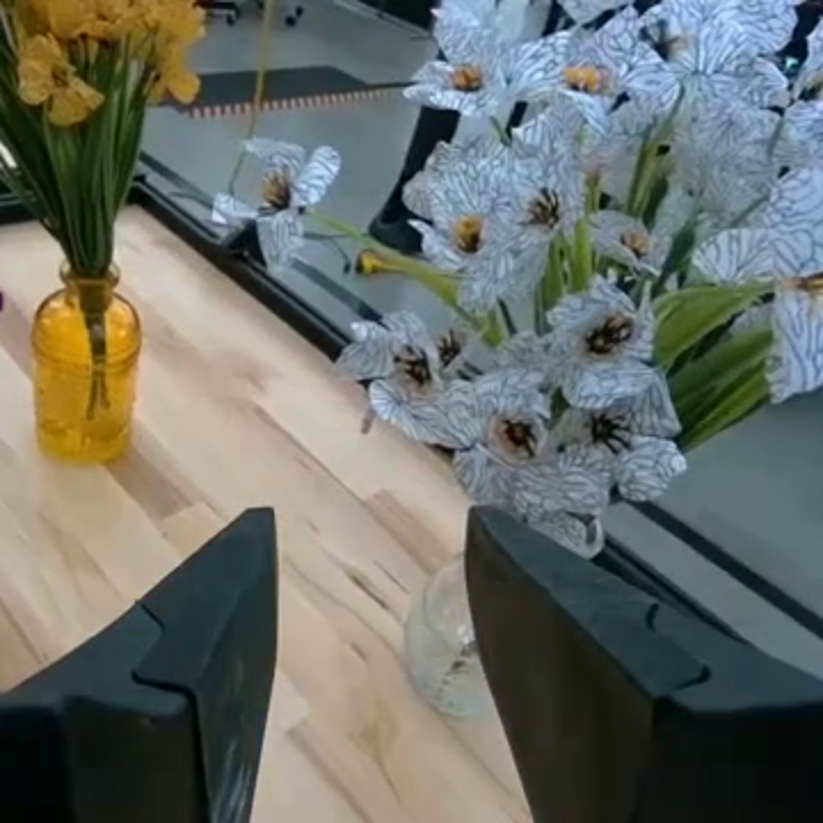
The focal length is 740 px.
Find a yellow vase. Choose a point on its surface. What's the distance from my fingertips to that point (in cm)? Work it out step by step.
Where the fingertips would meet: pixel (374, 540), depth ≈ 10.9 cm
Yellow vase: pixel (88, 316), depth ≈ 44.5 cm
Forward = object depth − fingertip depth = 44.5 − 10.9 = 33.6 cm
Right of the fingertips ≈ -14.0 cm
Down from the fingertips ≈ -7.8 cm
Straight-line distance = √(forward² + right² + down²) = √(33.6² + (-14.0)² + (-7.8)²) = 37.2 cm
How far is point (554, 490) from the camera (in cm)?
16.9
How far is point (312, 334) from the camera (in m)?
0.658
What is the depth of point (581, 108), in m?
0.182
